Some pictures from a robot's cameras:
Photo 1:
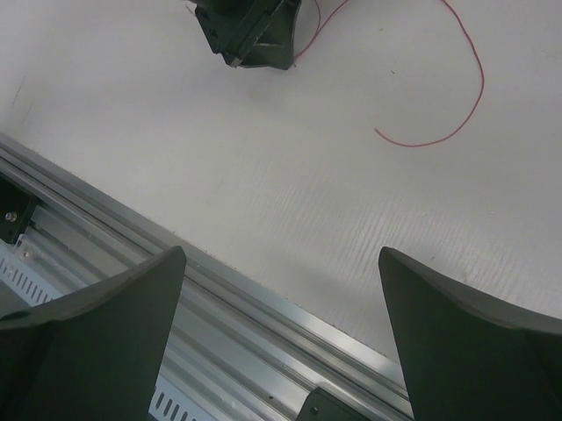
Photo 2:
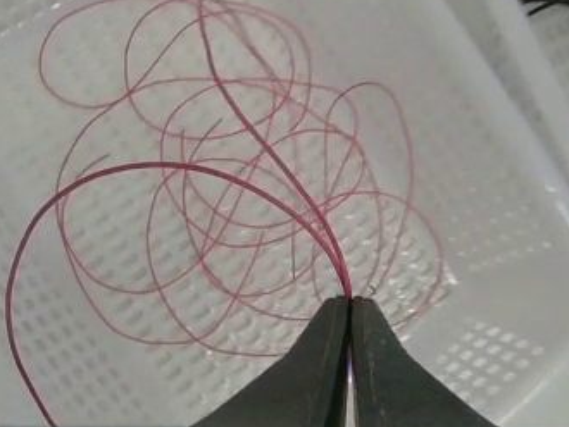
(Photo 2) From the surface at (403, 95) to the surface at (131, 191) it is 16.4 cm.
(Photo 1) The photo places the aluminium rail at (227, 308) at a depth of 32.6 cm.
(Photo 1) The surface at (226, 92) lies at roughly 36.2 cm from the camera.
